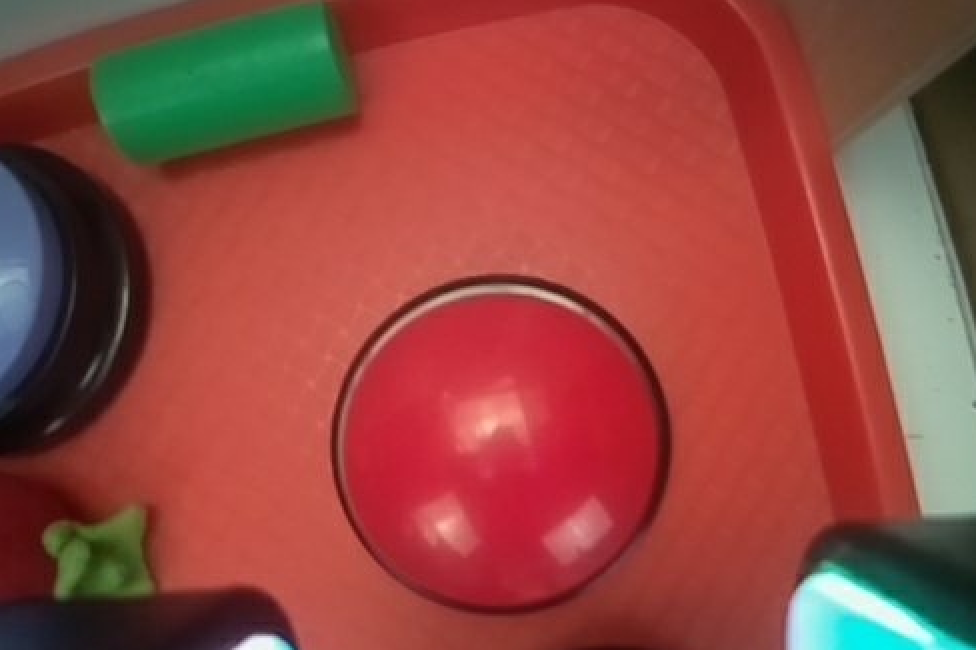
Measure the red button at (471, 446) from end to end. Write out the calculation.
Physical size ≈ 7.6 cm
Opposite edges: (337, 446), (665, 446)
Apparent size = 665 − 337 = 328 px
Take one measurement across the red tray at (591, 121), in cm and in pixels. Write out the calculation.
Physical size ≈ 19.8 cm
Opposite edges: (151, 505), (878, 346)
Apparent size = √((878 − 151)² + (505 − 346)²) = 744 px
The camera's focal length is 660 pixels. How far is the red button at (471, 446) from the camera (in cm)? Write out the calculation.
Depth = focal length × physical size ÷ apparent size = 660 × 7.6 ÷ 328 = 15.3 cm
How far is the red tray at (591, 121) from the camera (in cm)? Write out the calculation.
Depth = focal length × physical size ÷ apparent size = 660 × 19.8 ÷ 744 = 17.6 cm
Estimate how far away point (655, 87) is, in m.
0.189
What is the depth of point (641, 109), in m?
0.189
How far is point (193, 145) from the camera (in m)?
0.167
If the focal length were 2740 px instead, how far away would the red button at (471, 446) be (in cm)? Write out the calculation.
Depth = focal length × physical size ÷ apparent size = 2740 × 7.6 ÷ 328 = 63.5 cm
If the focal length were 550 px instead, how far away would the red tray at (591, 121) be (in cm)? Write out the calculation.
Depth = focal length × physical size ÷ apparent size = 550 × 19.8 ÷ 744 = 14.6 cm
